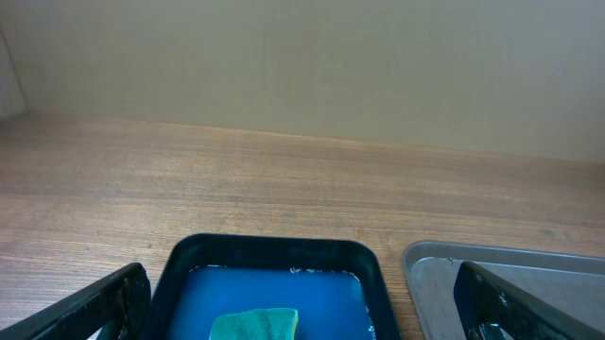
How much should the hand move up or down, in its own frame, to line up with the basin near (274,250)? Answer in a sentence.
The gripper's vertical error to the basin near (274,250), expressed in its own frame, is 12.8 cm down.
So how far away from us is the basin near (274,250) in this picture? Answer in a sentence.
The depth of the basin is 29.7 cm.
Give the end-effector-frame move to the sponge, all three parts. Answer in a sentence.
To touch the sponge, the robot must shift its gripper 3.4 cm to the left, 13.0 cm down and 8.2 cm forward.
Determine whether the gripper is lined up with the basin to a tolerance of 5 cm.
No.
